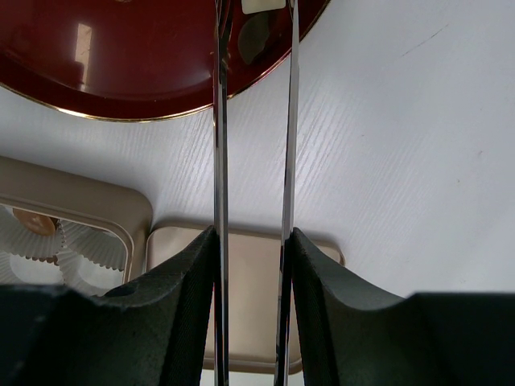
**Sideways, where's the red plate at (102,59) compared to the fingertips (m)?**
0.107 metres left

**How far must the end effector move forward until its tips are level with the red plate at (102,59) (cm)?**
12.9 centimetres

